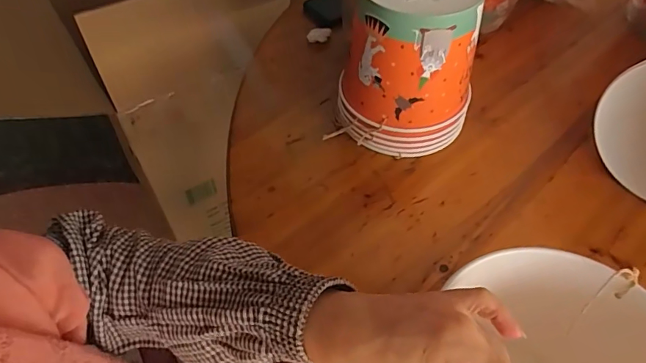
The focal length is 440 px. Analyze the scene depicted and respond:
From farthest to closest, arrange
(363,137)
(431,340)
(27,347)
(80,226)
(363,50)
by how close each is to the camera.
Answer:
(363,137)
(363,50)
(80,226)
(27,347)
(431,340)

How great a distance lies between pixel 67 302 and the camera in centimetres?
29.0

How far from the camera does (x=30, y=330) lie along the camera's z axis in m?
0.260

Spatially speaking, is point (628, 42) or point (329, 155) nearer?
point (329, 155)

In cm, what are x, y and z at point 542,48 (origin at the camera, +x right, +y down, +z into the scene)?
(34.8, -21.0, 71.3)

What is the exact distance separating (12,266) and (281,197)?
0.283 metres

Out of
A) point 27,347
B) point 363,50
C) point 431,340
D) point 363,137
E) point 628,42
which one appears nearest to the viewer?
point 431,340

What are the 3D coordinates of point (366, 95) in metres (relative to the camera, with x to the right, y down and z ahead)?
(0.050, -0.097, 0.514)

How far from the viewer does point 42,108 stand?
730 millimetres

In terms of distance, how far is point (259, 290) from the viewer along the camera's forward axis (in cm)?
25.6

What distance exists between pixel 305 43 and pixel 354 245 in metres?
0.378

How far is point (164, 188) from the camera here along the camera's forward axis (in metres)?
0.947

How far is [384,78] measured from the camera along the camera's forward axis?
1.590 feet

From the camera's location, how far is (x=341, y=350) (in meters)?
0.217

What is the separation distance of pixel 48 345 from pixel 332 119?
1.356 ft

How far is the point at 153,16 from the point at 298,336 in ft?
2.190

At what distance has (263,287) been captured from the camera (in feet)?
0.841

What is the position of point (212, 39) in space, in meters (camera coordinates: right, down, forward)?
(-0.207, -0.263, 0.842)

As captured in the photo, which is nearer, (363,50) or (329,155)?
(363,50)

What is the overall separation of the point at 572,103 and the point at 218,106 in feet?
2.167

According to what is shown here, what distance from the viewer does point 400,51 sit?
455 mm

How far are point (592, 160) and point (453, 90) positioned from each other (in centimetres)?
20.6

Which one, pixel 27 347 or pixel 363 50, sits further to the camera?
pixel 363 50
